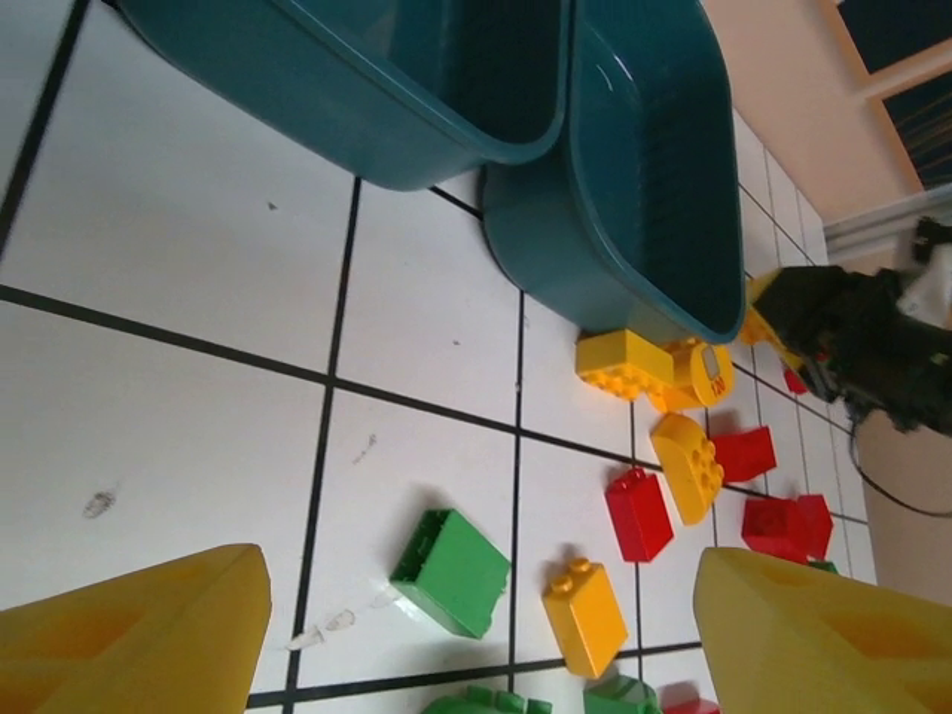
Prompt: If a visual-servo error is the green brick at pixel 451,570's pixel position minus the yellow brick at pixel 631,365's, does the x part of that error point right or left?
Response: Left

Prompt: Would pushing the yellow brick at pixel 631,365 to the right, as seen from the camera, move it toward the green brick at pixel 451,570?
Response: No

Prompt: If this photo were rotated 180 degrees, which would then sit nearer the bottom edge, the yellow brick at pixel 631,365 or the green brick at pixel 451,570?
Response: The yellow brick

